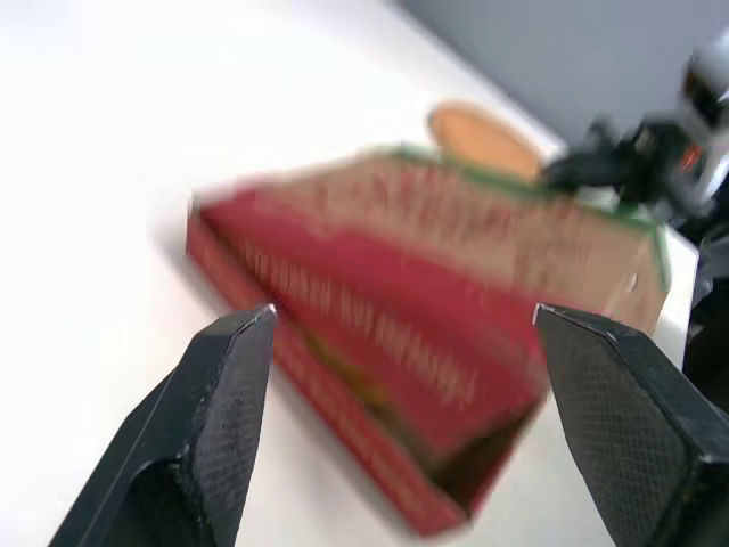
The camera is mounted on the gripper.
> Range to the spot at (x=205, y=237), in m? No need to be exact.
0.25 meters
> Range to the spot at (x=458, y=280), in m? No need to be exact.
0.20 meters
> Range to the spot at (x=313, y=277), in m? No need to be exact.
0.21 meters
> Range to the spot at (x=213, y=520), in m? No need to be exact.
0.06 meters
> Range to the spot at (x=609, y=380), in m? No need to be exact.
0.07 meters
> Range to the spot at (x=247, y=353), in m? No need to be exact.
0.08 meters
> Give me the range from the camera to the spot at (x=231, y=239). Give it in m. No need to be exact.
0.24 meters
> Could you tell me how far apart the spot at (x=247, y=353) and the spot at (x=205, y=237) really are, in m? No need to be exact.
0.18 meters
